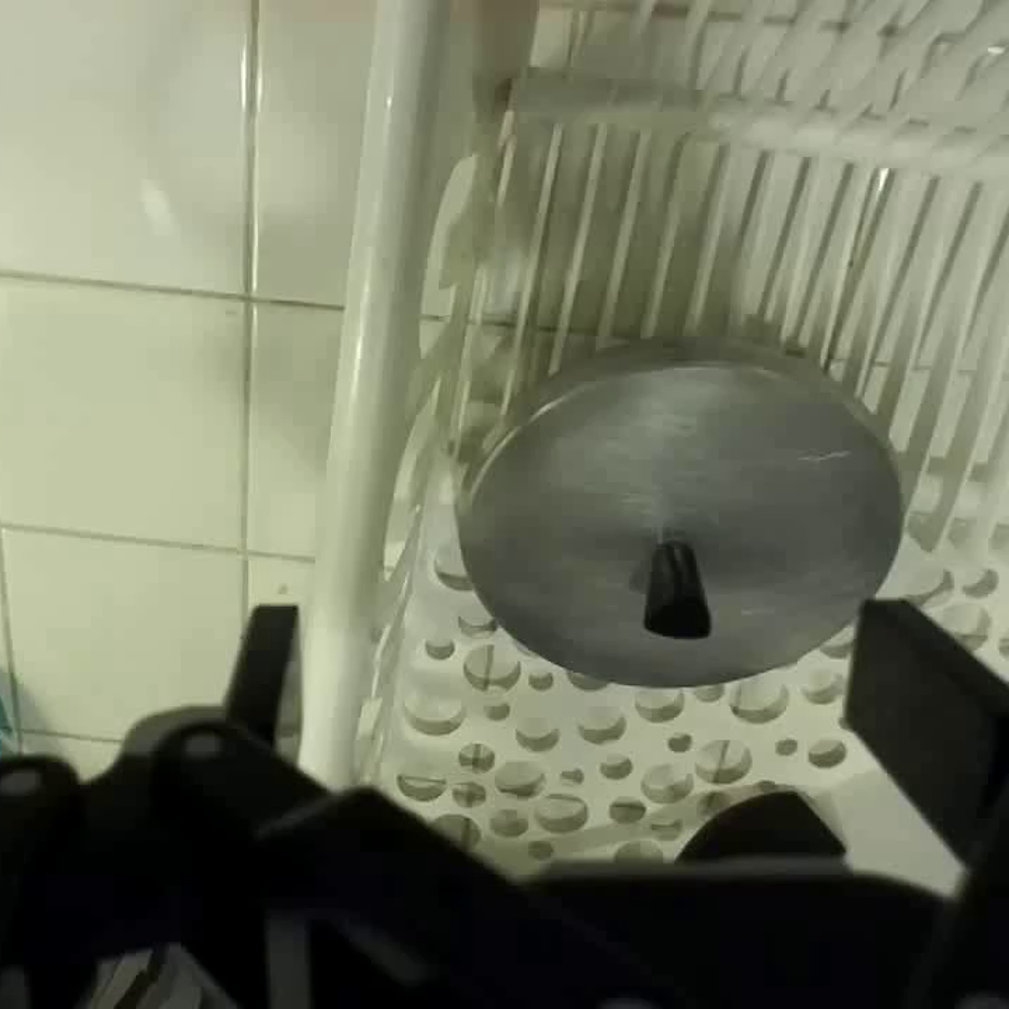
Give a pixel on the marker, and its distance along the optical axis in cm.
There isn't a marker in this view.
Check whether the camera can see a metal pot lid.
yep
